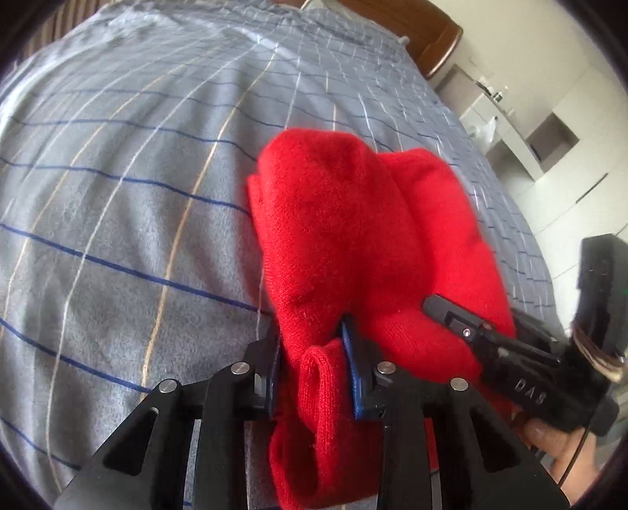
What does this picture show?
A black gripper holds a piece of soft red fabric over a bed with a grey checked cover, while a hand and another black device are visible at the right.
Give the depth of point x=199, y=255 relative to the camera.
11 cm.
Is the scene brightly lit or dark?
Brightly lit
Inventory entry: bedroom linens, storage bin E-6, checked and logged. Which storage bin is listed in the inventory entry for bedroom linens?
The bedroom linens are listed in storage bin E-6.
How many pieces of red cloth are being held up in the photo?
One
